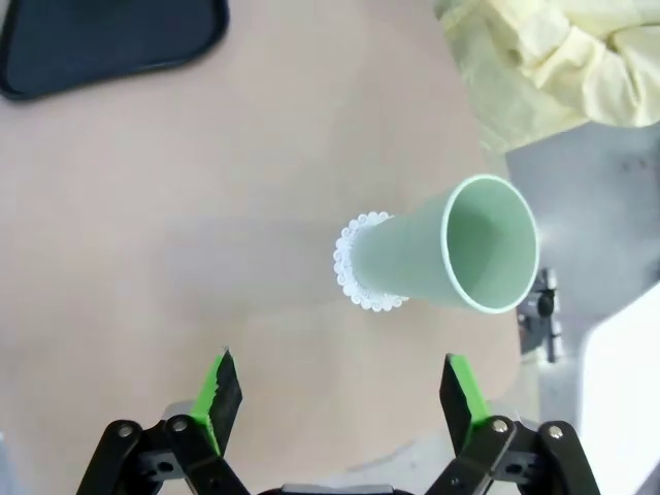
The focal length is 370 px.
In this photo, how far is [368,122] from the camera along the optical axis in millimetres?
371

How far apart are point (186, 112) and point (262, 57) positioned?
9.9 centimetres

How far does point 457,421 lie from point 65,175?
345 mm

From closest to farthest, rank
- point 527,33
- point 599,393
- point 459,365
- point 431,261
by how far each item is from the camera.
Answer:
1. point 459,365
2. point 431,261
3. point 527,33
4. point 599,393

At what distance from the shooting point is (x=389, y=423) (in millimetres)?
362

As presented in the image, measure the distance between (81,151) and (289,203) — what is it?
0.203 meters

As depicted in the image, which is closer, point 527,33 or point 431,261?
point 431,261

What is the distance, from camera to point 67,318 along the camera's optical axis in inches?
10.37

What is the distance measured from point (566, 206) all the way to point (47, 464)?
226.7 cm

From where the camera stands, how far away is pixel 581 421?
49.7cm

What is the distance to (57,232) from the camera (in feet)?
0.865

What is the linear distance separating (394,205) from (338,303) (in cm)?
11.5

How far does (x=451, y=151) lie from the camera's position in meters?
0.405

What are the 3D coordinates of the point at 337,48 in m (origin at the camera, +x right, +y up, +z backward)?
(0.006, 0.231, -0.365)

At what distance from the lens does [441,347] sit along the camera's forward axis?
0.387m

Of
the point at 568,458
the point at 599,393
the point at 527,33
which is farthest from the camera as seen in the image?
the point at 599,393

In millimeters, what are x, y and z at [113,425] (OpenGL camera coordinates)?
(-65, -49, -90)

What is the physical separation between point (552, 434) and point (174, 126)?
346 millimetres

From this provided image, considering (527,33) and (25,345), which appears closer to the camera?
(25,345)

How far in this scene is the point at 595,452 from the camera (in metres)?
0.519

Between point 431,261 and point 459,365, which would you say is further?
point 431,261

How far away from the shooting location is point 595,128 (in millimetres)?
1995

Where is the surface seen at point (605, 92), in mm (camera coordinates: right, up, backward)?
(405, 248, -404)
